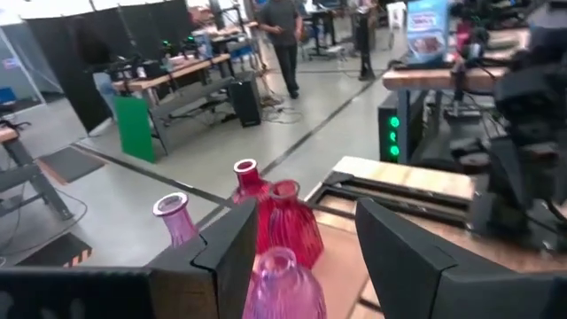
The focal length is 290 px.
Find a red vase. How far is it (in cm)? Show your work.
Pixel: (294, 229)
Edge pixels: (269, 233), (315, 219)
Size in pixels = sqrt((315 - 269)^2 + (233 - 219)^2) = 48 px
Real size ≈ 5.8 cm
Distance from the camera = focal length * real size / size in pixels = 290 * 5.8 / 48 = 35.0 cm
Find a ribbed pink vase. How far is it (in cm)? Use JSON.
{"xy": [170, 207], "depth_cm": 27.7}
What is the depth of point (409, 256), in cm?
7.0
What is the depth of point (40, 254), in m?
2.085
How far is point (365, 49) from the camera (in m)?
4.530
